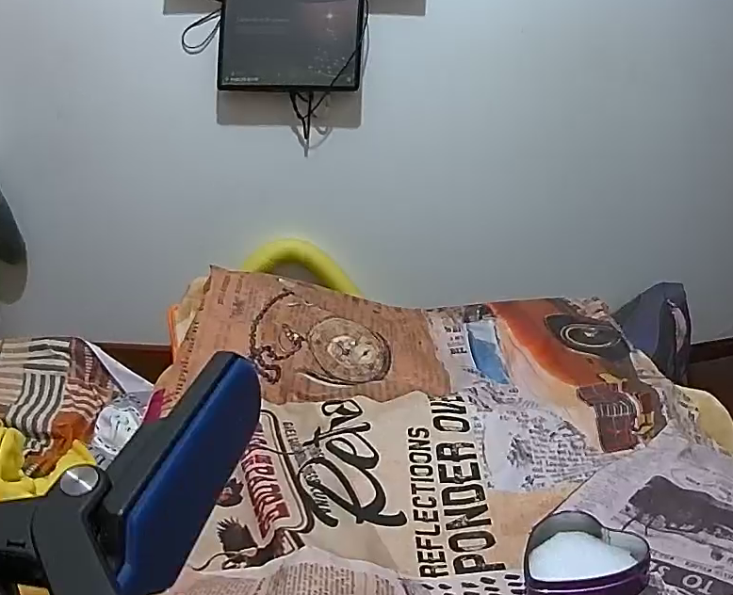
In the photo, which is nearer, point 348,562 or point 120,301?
point 348,562

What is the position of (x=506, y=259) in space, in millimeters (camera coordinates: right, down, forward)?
(430, -116, 1748)

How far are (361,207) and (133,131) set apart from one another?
0.721 meters

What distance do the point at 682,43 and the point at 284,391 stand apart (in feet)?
5.429

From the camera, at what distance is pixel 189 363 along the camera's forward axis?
817 mm

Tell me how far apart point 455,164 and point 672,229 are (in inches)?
31.50

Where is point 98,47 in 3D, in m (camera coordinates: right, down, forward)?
(-0.832, -0.674, 1.470)

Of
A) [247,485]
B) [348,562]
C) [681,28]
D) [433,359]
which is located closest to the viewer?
[348,562]

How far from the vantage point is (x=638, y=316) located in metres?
1.655

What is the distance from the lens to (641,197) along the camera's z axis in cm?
171.2

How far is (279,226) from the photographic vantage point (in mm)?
1675

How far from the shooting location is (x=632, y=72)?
5.158 ft

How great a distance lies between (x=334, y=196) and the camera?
165.6cm

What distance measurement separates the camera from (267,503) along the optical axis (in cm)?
51.1

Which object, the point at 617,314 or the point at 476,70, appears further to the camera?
the point at 617,314

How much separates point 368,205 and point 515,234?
1.510 feet

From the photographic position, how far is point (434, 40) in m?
1.520

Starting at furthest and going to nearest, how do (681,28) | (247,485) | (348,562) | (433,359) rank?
(681,28)
(433,359)
(247,485)
(348,562)

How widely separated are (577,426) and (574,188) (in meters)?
1.205

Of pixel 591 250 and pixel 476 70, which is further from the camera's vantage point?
pixel 591 250

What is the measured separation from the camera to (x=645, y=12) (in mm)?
1507

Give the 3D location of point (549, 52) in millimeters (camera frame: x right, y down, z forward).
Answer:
(530, -726, 1543)

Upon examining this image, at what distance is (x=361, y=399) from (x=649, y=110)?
4.744 feet
